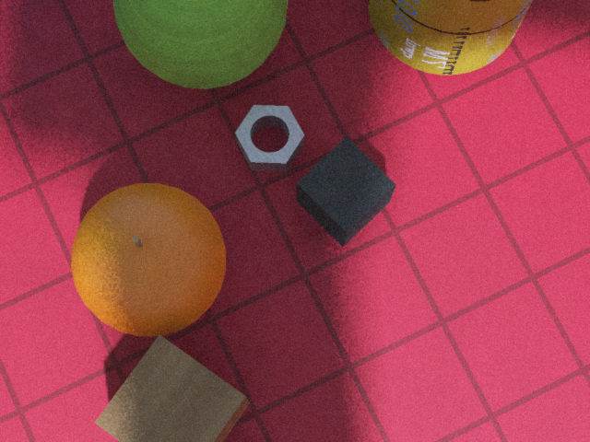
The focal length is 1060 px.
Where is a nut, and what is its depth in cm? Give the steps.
Position in the image: (267, 119)
Edges: (236, 138), (303, 138)
Apparent span = 303 - 236 = 67 px
True span ~ 2.9 cm
Distance = focal length * true span / apparent span = 1060 * 2.9 / 67 = 45.9 cm
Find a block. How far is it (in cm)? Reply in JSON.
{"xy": [171, 401], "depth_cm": 39.8}
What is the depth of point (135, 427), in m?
0.395
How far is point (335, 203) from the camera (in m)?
0.428
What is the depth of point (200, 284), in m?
0.404
